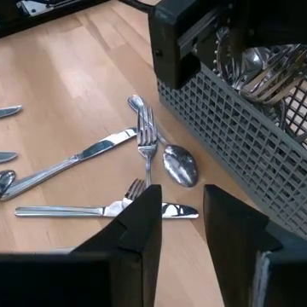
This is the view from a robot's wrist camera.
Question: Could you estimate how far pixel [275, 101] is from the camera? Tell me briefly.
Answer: Approximately 9.4 inches.

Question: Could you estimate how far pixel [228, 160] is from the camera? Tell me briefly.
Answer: Approximately 13.2 inches.

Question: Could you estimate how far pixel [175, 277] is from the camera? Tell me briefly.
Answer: Approximately 11.4 inches.

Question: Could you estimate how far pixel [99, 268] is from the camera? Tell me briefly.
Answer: Approximately 1.4 inches.

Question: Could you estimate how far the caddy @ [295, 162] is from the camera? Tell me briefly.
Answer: Approximately 9.1 inches.

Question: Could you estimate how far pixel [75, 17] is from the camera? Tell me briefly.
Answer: Approximately 23.4 inches.

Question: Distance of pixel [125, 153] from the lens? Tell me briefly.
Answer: About 15.1 inches from the camera.

